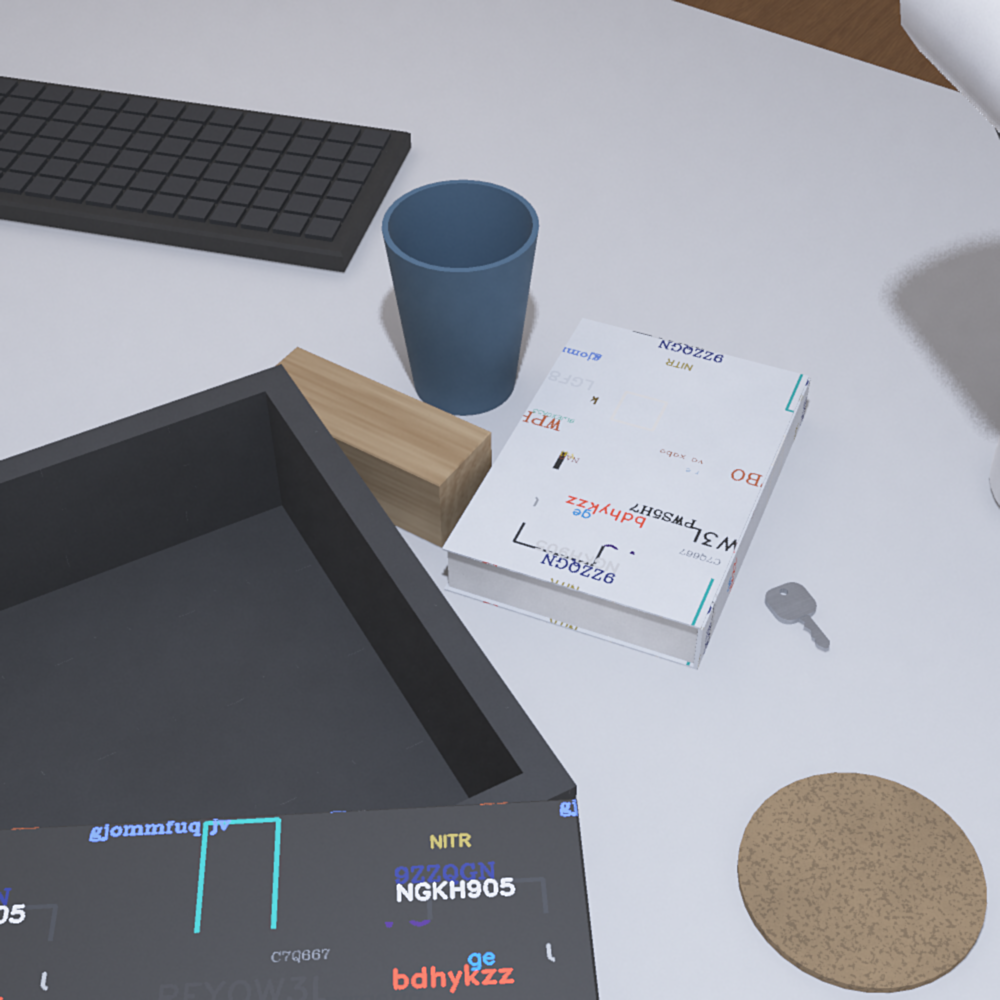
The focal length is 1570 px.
From the lens, the cup @ (x=462, y=304) is about 73.4 cm away.
The estimated depth of the book @ (x=630, y=491) from the camera is 71.8 cm.
In this image, the depth of the key @ (x=796, y=610) is roughly 69.9 cm.
The segment joining the key @ (x=796, y=610) and the book @ (x=630, y=491) has a length of 9.2 cm.
From the viewpoint of this photo, pixel (x=74, y=217) is 90.0 cm away.
The z-distance from the camera to the coaster @ (x=861, y=882) is 60.2 cm.
Checking pixel (x=817, y=479) against pixel (x=227, y=730), the farther from the camera turns out to be pixel (x=817, y=479).
A straight line from the coaster @ (x=861, y=882) to the cup @ (x=462, y=304) would be 31.4 cm long.
